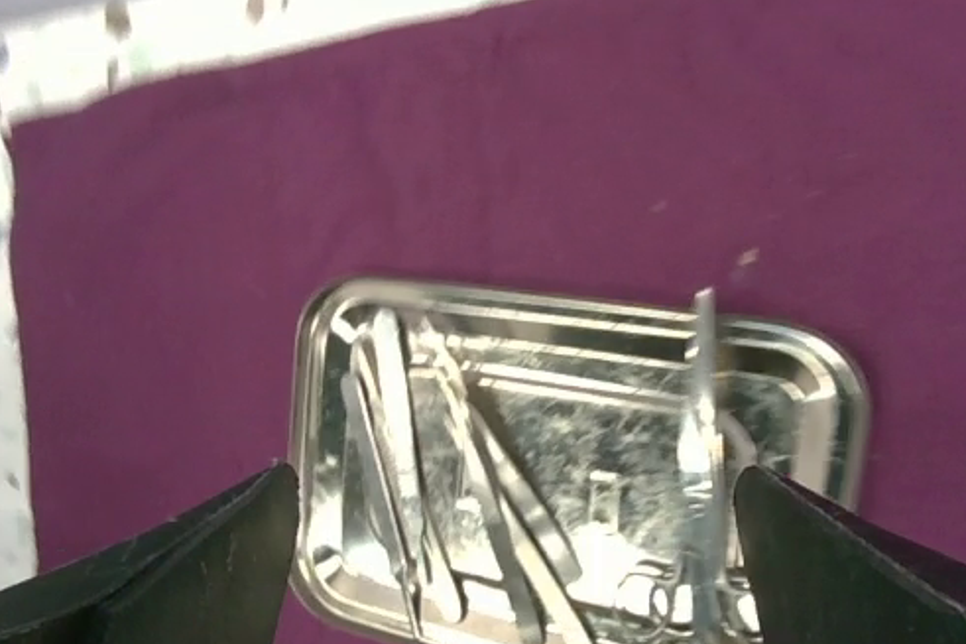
> From the jaws, how far left or right is the tray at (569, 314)? Report lengths in centimeters.
2.0 to the right
> Along the gripper's axis, how far is the tray ahead of the jaws? Report lengths in centimeters. Number only.
14.5
